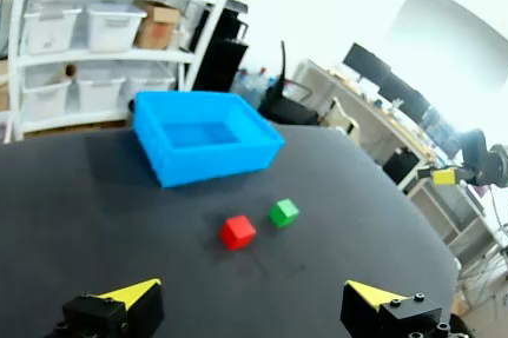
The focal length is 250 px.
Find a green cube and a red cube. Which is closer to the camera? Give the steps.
Green cube: pixel (284, 211), depth: about 37.8 cm
Red cube: pixel (237, 233), depth: about 30.8 cm
Depths: 30.8 < 37.8
Answer: red cube
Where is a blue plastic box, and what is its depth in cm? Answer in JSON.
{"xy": [198, 134], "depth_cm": 46.8}
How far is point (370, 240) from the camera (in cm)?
47.8
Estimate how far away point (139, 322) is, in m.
0.079
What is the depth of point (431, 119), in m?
2.226
